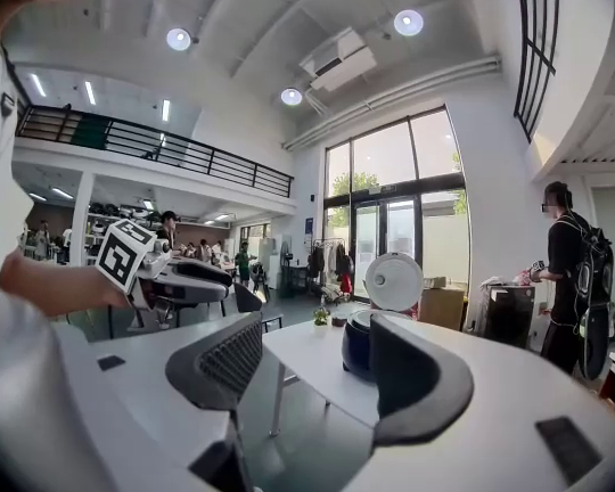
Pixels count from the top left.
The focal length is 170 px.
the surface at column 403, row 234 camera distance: 10.8 feet
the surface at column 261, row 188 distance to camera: 15.6 feet
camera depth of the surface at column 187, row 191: 11.1 feet
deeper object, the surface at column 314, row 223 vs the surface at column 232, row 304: The surface at column 314, row 223
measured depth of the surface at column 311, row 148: 16.4 feet
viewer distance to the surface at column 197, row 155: 11.8 feet
